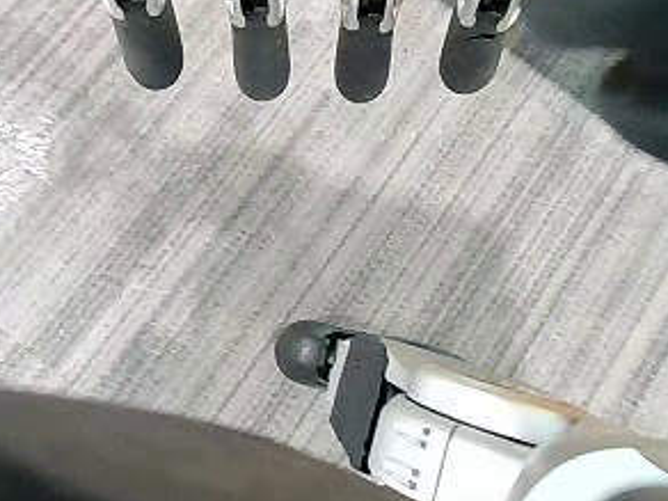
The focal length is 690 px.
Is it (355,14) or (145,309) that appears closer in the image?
(355,14)

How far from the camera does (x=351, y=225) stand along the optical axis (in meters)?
0.62

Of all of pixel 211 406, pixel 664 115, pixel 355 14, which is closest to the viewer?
pixel 664 115

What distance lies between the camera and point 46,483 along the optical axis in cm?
8.8

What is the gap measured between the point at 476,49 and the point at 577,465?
23.3 cm

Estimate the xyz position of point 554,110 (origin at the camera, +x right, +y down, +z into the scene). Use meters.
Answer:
(0.211, -0.134, 0.654)

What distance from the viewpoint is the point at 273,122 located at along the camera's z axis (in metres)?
0.63

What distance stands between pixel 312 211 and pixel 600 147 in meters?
0.28

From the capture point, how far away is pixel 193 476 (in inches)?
3.75

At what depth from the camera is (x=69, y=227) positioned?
23.71 inches

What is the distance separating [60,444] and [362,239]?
1.749 feet

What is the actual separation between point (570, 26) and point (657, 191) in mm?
643

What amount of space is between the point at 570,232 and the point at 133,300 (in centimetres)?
39.7

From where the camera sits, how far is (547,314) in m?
0.62

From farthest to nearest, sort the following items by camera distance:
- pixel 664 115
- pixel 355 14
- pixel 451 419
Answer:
pixel 451 419 > pixel 355 14 > pixel 664 115

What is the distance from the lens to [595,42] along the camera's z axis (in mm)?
71

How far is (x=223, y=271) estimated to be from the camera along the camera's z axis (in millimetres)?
607

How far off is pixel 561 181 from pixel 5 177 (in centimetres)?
50.4

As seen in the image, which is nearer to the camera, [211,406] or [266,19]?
[266,19]

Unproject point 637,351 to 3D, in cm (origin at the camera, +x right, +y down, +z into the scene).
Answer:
(27.0, 8.8, 62.7)

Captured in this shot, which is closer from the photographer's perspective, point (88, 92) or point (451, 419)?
point (451, 419)

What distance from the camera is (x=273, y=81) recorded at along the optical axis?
0.653ft

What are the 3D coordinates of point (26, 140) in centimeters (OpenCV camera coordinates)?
(-27.5, -9.9, 61.0)
